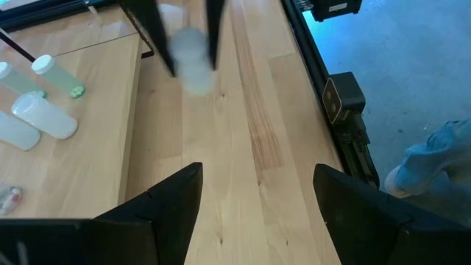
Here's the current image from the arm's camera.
Q1. Tell me how much farther the gripper must advance to line up with the white-capped bottle at (13,80). Answer in cm. Answer in a sentence.
A1. Along where the gripper points, the separation between its tips and the white-capped bottle at (13,80) is 23.3 cm.

Q2. How far must I translate sideways so my jaws align with the white-capped bottle at (13,80) (cm)? Answer in a sentence.
A2. The TCP must translate sideways to align with the white-capped bottle at (13,80), by 32.0 cm to the left.

Q3. Going by the picture from the wrist, should the gripper shift up or shift down to point at the white-capped bottle at (13,80)? Answer in a sentence.
A3. In the wrist camera image, pointing straight at the white-capped bottle at (13,80) requires the gripper to move up.

